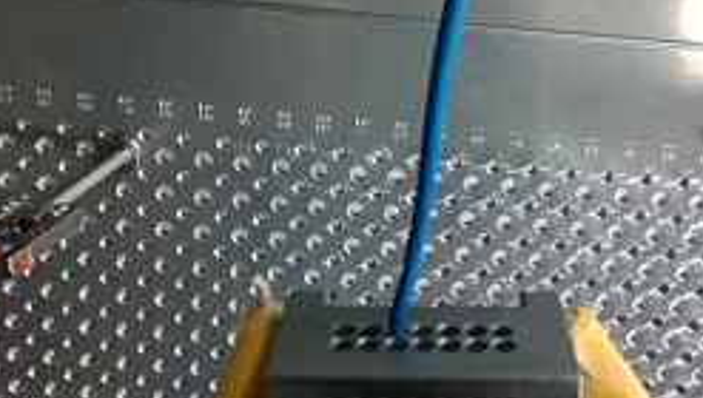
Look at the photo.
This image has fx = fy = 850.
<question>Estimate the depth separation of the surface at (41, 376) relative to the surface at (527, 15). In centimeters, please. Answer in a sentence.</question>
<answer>The extra depth of the surface at (41, 376) over the surface at (527, 15) is 7.2 cm.</answer>
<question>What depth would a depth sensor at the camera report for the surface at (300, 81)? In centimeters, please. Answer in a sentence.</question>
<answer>The z-distance from the camera to the surface at (300, 81) is 43.6 cm.</answer>
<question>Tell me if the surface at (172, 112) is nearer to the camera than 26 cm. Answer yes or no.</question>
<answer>No</answer>
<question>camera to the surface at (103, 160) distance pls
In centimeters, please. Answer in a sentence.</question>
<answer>The estimated depth of the surface at (103, 160) from the camera is 42.3 cm.</answer>
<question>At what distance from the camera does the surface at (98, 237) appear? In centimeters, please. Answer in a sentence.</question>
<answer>The camera is separated from the surface at (98, 237) by 46.6 cm.</answer>
